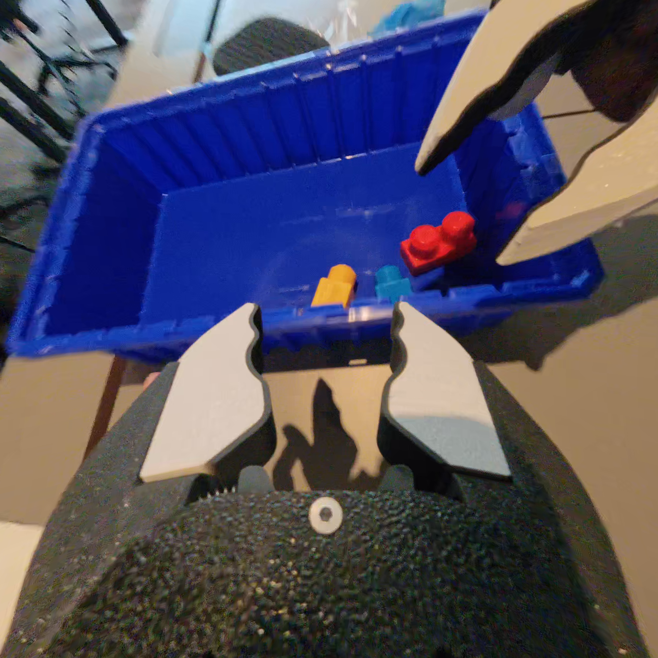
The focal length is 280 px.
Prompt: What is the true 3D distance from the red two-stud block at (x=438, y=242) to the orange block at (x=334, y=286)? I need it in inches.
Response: 4.0in

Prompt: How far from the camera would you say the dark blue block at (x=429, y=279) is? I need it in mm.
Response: 277mm

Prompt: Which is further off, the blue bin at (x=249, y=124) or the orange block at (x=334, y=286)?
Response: the blue bin

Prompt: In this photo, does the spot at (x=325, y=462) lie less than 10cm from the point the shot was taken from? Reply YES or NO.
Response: NO

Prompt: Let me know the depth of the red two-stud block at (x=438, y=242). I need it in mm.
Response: 248mm

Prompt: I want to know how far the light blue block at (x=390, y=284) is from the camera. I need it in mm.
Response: 246mm

